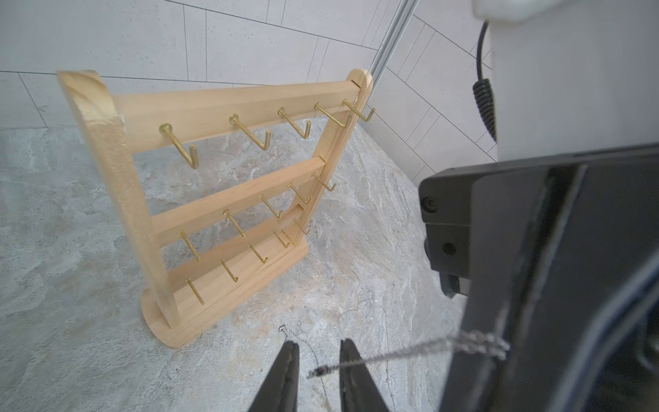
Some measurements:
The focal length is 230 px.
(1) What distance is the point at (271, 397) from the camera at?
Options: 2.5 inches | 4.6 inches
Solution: 2.5 inches
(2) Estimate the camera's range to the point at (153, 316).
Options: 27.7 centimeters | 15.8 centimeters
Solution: 27.7 centimeters
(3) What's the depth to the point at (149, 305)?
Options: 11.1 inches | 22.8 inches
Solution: 11.1 inches
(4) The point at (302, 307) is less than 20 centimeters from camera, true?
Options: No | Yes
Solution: No
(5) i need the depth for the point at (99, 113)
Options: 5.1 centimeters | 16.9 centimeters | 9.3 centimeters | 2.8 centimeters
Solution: 9.3 centimeters
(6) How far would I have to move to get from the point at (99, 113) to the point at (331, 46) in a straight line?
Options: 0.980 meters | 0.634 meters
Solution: 0.634 meters
